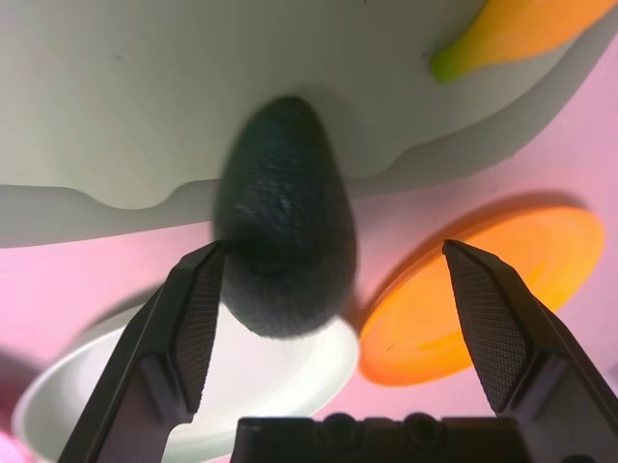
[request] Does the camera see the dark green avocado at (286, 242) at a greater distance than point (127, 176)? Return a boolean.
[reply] false
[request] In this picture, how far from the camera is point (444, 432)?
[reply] 6.2cm
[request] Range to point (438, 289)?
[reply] 26.6cm
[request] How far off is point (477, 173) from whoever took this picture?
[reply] 20.1cm
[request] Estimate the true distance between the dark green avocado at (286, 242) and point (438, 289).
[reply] 18.0cm
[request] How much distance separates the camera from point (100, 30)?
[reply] 11.5cm
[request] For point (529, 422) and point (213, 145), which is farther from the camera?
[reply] point (213, 145)
